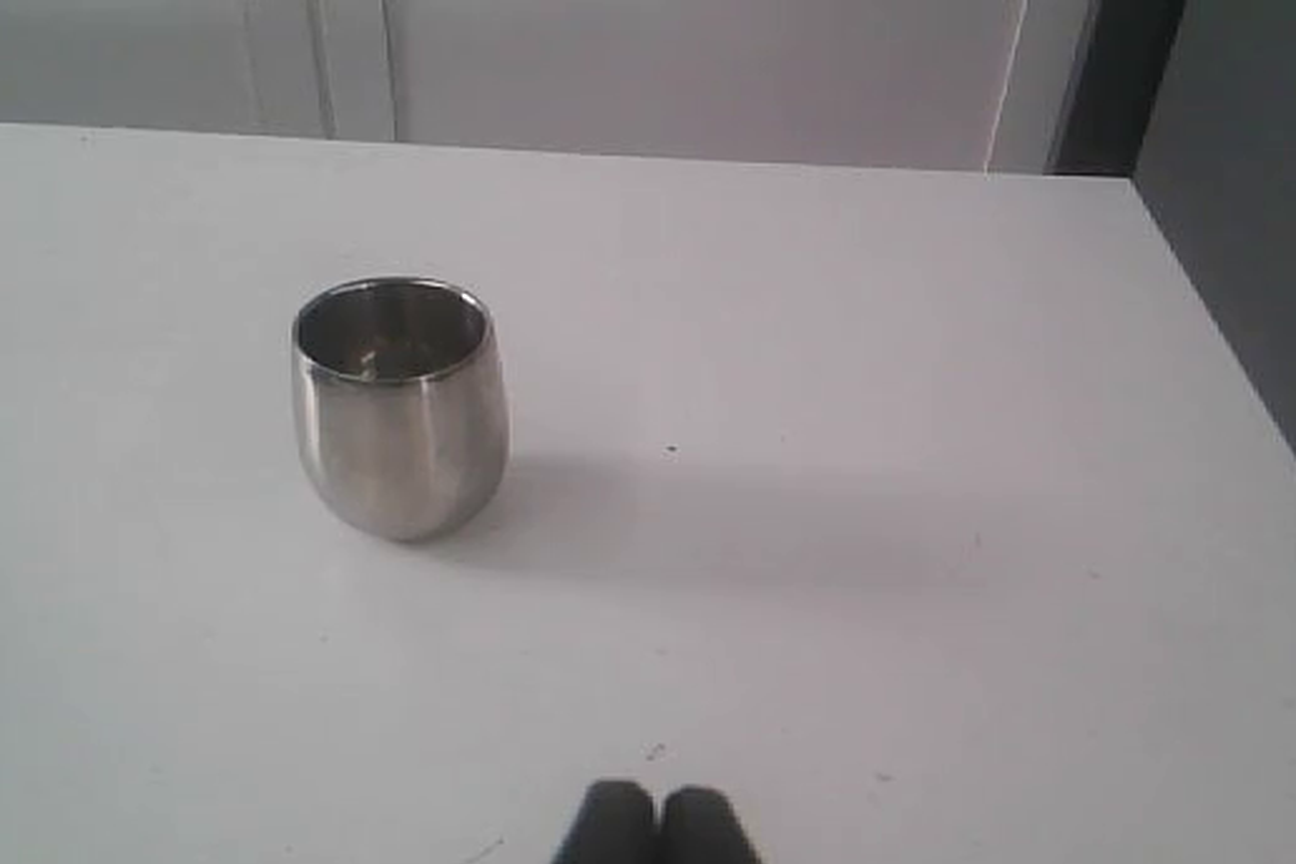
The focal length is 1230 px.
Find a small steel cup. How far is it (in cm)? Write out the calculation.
Position in the image: (400, 415)
Edge pixels: (396, 279), (404, 540)
Apparent span = sqrt((404 - 396)^2 + (540 - 279)^2) = 261 px
True span: about 9.6 cm
Distance = focal length * true span / apparent span = 1230 * 9.6 / 261 = 45.2 cm
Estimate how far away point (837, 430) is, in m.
0.52
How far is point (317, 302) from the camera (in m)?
0.44
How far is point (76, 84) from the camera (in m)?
1.15
